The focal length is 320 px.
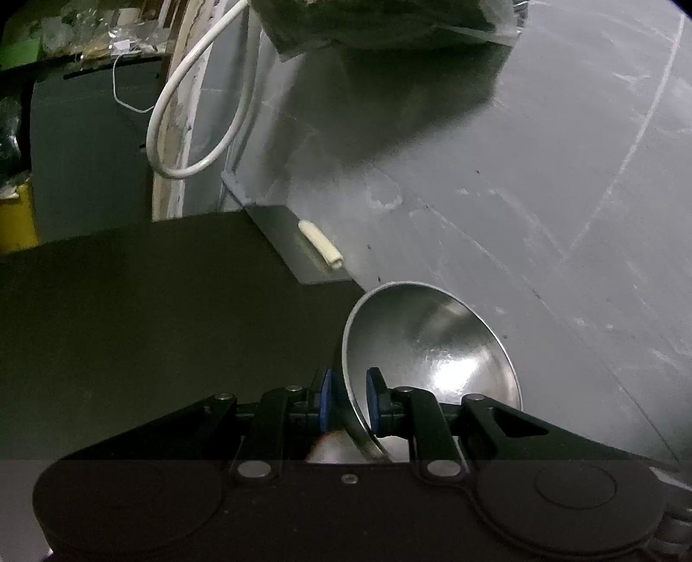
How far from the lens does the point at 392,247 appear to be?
1.239ft

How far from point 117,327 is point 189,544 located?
0.284 meters

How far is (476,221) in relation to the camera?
0.297 meters

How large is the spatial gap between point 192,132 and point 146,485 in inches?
25.86

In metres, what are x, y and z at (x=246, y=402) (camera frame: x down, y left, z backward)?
(0.089, 0.088, -0.249)

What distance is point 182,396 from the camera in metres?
0.228

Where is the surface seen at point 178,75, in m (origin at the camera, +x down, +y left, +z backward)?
(-0.319, 0.250, -0.334)

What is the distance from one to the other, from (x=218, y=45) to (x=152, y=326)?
51.3cm

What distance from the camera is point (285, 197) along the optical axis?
0.497m

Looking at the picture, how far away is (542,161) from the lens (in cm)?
23.4

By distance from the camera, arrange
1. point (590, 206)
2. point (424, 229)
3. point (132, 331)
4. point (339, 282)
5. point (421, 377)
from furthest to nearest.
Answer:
point (339, 282), point (424, 229), point (132, 331), point (590, 206), point (421, 377)

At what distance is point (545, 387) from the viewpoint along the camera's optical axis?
0.911 feet

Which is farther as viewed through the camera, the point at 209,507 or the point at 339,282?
the point at 339,282

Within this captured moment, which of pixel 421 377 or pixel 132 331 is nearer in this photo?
pixel 421 377

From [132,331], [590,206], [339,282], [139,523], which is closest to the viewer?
[139,523]

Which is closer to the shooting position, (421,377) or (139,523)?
(139,523)

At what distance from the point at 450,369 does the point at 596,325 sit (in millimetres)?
165

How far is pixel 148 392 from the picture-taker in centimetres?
21.6

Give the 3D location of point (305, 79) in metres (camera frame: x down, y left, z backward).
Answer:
(-0.327, 0.070, -0.404)

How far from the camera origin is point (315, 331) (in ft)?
1.105

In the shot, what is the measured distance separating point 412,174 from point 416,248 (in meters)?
0.083

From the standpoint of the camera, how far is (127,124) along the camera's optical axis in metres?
0.661

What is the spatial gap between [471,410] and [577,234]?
0.235m
